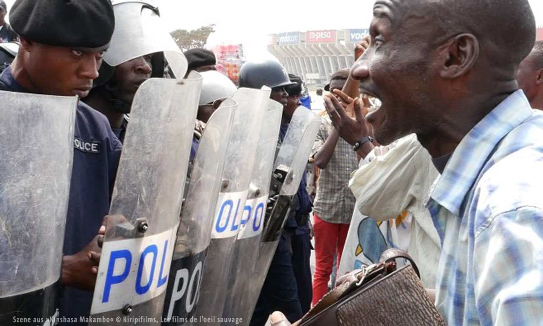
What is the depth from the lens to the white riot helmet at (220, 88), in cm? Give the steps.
Edges: (201, 88), (237, 88)
True size across the view ≈ 23.5 cm
Size in the image = 237 - 201 = 36 px
Focal length ≈ 680 px
Depth = focal length * true size / size in the image = 680 * 23.5 / 36 = 443.9 cm
